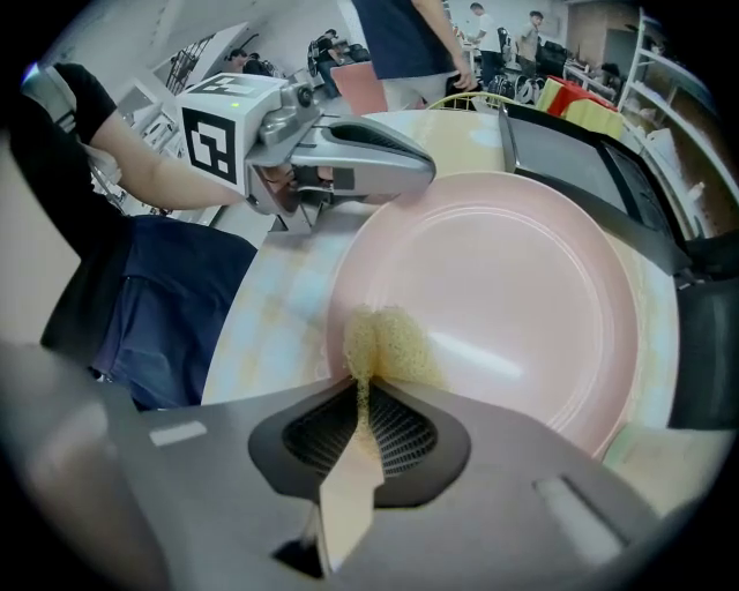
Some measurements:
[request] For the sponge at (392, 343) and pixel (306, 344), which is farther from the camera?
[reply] pixel (306, 344)
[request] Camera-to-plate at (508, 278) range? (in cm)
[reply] 11.9
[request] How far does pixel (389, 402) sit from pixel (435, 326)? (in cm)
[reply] 7.0
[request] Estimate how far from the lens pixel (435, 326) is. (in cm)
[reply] 13.0
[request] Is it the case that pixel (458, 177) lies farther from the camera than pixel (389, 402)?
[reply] yes
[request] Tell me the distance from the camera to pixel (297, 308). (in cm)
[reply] 17.9
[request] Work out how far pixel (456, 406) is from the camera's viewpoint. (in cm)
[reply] 6.4
